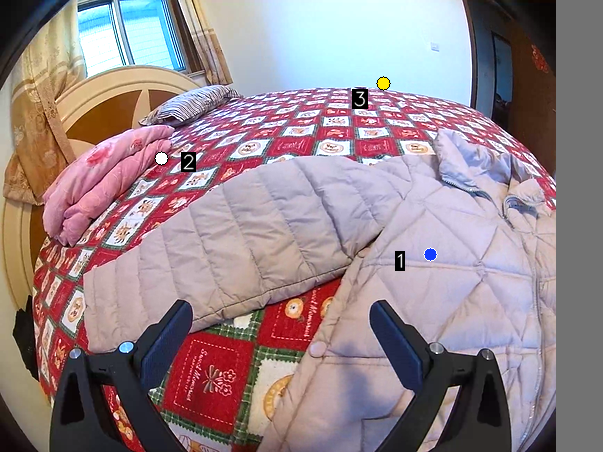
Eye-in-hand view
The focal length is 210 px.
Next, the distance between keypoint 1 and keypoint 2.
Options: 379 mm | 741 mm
741 mm
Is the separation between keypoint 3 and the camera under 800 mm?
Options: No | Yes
No
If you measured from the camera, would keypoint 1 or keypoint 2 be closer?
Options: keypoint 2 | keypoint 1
keypoint 1
